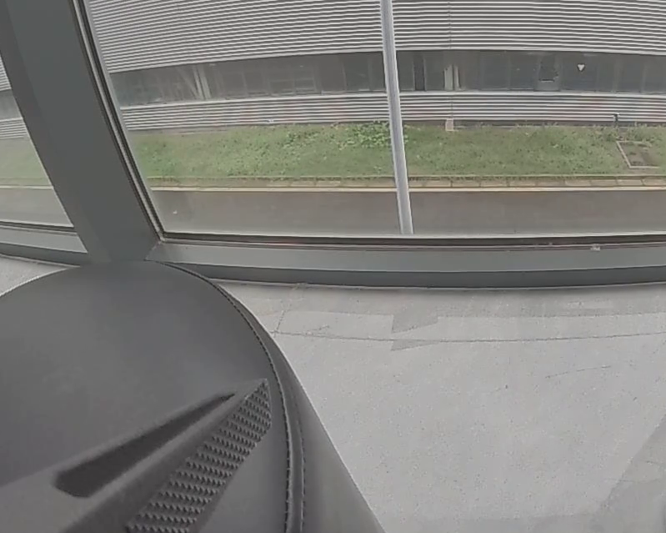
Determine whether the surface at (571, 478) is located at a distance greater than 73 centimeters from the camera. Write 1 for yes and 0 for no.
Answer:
0
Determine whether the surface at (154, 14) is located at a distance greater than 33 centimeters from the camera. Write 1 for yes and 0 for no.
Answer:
1
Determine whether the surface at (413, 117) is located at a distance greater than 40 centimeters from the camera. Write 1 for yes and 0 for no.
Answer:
1
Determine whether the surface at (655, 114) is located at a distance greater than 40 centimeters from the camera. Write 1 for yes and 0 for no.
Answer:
1
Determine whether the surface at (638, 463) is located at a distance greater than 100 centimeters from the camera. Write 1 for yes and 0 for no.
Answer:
0
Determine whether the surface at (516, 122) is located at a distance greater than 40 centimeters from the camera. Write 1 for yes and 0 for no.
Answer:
1
